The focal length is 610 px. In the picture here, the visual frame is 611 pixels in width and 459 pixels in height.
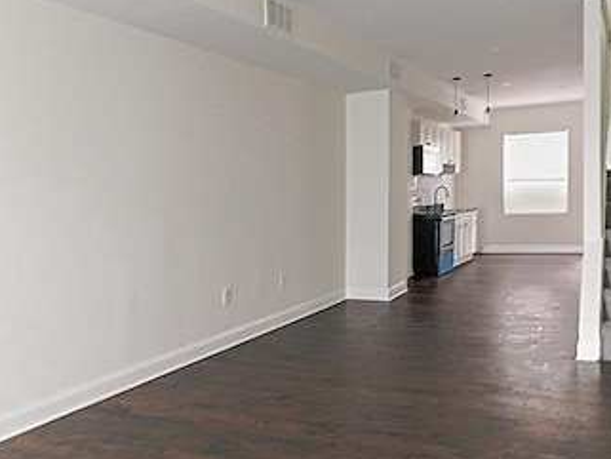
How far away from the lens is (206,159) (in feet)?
15.3

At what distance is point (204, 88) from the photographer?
462cm

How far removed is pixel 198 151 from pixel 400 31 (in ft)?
7.00

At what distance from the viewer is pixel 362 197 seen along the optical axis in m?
6.77

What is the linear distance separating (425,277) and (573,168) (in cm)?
399

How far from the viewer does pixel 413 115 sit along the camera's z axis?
28.7 feet

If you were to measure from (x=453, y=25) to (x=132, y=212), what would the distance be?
10.2 feet

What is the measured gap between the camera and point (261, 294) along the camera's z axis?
536 cm

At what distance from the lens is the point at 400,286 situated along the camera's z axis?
7.07m

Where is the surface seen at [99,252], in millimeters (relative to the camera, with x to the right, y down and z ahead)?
(-1232, 131, 3820)

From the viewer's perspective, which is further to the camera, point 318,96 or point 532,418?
point 318,96

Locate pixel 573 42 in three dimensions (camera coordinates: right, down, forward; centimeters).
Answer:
(263, -183, 577)

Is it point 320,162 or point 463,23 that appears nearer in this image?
point 463,23

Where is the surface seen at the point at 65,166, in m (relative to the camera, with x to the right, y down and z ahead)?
(-1.35, -0.36, 3.58)

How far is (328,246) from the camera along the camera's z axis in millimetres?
6481

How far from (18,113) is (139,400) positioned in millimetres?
1767

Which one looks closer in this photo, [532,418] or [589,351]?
[532,418]

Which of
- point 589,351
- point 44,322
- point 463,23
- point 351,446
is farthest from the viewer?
point 463,23

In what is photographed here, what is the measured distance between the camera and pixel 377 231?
668 cm

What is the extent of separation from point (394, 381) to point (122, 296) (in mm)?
1806

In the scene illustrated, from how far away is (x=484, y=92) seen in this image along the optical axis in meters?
9.01

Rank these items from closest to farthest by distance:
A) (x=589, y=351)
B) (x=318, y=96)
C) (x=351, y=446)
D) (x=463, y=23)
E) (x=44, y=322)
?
1. (x=351, y=446)
2. (x=44, y=322)
3. (x=589, y=351)
4. (x=463, y=23)
5. (x=318, y=96)

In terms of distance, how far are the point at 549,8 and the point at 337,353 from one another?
3.15 meters
